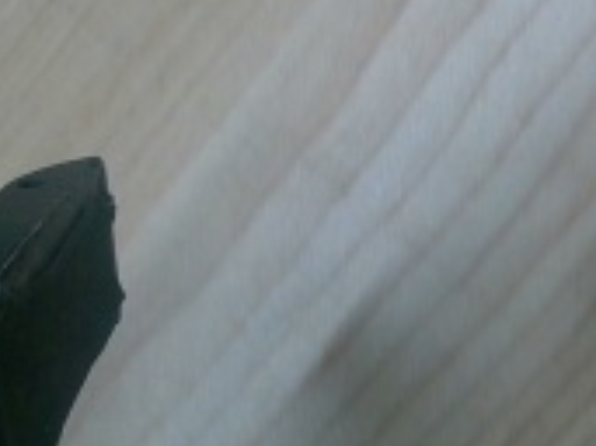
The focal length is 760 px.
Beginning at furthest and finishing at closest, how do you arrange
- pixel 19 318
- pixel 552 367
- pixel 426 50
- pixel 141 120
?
pixel 141 120 → pixel 426 50 → pixel 552 367 → pixel 19 318

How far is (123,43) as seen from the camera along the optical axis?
6.45 inches

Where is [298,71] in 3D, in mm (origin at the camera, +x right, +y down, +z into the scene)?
(0, -29, 145)

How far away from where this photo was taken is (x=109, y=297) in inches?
4.02

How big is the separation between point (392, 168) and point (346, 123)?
13mm

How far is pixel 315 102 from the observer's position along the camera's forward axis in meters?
0.142

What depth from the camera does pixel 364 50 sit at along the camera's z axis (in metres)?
0.141

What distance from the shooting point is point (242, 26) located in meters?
0.153

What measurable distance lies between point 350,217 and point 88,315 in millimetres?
54

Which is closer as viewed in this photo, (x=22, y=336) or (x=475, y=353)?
(x=22, y=336)

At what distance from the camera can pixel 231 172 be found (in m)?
0.145

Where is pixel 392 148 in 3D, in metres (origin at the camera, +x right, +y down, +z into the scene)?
(0.017, -0.013, 0.134)

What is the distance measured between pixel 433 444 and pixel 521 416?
1.4 cm

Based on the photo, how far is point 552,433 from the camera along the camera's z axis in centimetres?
11.2

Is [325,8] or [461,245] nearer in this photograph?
[461,245]

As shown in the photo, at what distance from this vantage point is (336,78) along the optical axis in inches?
5.57

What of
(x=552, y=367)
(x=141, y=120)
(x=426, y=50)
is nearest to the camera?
(x=552, y=367)

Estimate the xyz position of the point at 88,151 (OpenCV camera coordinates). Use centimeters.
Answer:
(-4.3, -1.5, 16.0)

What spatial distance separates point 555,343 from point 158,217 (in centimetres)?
7.7

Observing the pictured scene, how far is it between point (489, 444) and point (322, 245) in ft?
0.143

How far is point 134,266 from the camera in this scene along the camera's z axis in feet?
0.486

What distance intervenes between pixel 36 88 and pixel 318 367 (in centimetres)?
9.2

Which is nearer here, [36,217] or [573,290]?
[36,217]
